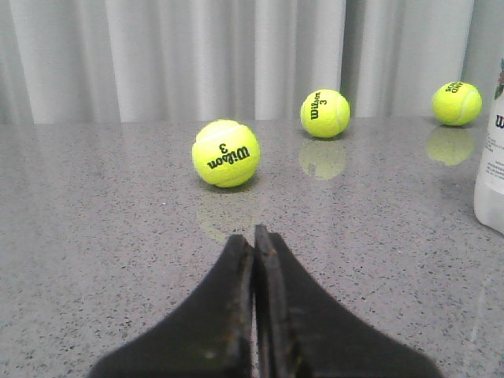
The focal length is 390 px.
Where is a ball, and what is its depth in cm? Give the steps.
Pixel: (225, 153)
Opposite edges: (193, 143), (258, 164)
Size in the image = sqrt((258 - 193)**2 + (164 - 143)**2) = 68 px
Real size ~ 6.7 cm
Depth = focal length * real size / size in the image = 390 * 6.7 / 68 = 38.4 cm
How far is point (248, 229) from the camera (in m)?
0.32
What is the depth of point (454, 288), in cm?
24.6
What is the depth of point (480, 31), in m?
0.65
